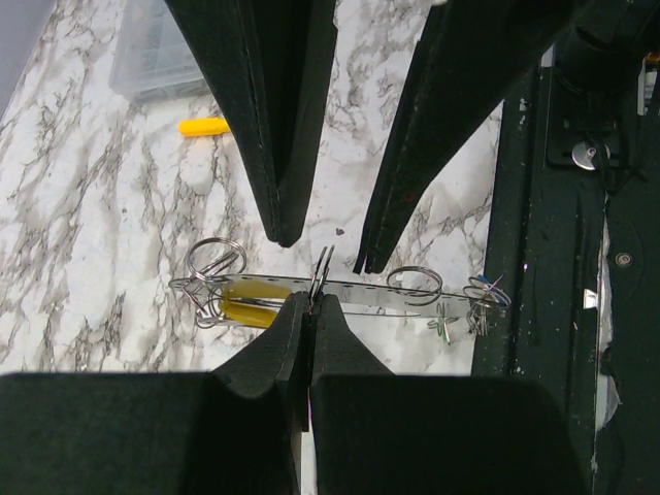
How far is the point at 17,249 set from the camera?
521 mm

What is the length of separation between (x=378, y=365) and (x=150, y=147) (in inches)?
20.24

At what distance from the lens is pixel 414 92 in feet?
0.23

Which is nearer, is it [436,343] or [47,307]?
[436,343]

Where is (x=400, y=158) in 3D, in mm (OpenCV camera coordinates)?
(13, -19, 81)

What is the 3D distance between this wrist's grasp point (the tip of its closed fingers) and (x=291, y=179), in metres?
0.06

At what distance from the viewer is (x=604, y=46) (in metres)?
0.32

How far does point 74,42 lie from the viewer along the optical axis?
0.61 meters

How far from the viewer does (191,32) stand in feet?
0.23

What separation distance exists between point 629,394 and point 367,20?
0.46 metres

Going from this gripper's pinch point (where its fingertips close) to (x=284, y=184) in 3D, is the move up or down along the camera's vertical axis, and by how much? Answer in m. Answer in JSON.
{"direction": "up", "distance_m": 0.036}

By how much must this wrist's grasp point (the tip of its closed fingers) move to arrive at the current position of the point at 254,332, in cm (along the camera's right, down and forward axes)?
(-7.2, 6.0, 25.1)

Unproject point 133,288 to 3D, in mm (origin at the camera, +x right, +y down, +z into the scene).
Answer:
(-226, 40, 454)

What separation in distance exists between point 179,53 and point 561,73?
1.394ft

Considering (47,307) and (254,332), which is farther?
(47,307)

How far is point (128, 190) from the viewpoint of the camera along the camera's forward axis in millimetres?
498

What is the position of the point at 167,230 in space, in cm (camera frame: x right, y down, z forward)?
(-19.1, -2.5, 46.4)

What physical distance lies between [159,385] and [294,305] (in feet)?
0.32

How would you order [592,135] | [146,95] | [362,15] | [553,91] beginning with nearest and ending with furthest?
1. [592,135]
2. [553,91]
3. [362,15]
4. [146,95]

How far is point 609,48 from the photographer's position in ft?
1.04

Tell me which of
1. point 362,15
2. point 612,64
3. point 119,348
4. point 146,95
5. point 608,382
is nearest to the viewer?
point 608,382

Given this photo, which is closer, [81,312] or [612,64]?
[612,64]

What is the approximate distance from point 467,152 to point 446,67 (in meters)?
0.36

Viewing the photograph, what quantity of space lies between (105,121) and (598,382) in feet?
2.08

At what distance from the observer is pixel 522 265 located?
354 mm

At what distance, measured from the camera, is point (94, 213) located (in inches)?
19.78

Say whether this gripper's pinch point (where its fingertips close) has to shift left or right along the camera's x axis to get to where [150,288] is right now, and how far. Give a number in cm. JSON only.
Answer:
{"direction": "left", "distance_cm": 19.7}
